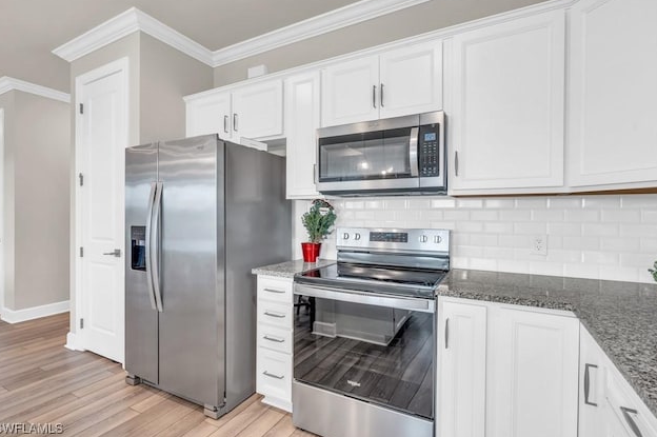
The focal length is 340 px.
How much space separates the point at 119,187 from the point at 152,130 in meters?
0.55

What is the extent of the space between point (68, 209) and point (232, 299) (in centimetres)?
365

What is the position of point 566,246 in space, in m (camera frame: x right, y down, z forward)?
(1.33, 0.16, 1.88)

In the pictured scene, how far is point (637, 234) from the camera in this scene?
1.72 meters

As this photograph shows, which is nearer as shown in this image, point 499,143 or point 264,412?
point 499,143

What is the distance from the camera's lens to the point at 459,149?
1869 mm

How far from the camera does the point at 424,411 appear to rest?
1616mm

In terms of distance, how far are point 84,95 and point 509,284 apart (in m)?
3.67

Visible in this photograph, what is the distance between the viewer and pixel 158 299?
222cm

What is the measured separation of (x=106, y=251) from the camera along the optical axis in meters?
2.84

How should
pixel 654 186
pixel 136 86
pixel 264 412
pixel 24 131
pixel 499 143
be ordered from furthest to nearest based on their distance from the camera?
pixel 24 131, pixel 136 86, pixel 264 412, pixel 499 143, pixel 654 186

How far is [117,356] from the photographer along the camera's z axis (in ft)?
9.14

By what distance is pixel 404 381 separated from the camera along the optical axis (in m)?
1.67

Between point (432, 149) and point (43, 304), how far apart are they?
16.0ft

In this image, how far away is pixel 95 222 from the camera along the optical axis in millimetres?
2931

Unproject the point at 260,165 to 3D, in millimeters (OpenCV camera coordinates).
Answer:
(-473, -367, 2335)

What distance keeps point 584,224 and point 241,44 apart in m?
2.95

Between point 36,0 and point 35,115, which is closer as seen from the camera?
point 36,0

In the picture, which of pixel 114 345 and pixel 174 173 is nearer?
pixel 174 173

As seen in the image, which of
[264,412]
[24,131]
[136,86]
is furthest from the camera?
[24,131]

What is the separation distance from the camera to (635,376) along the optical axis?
787 millimetres

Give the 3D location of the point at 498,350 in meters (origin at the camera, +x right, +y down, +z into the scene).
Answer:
(0.73, 0.57, 1.45)

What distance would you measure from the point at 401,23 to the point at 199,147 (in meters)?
1.66
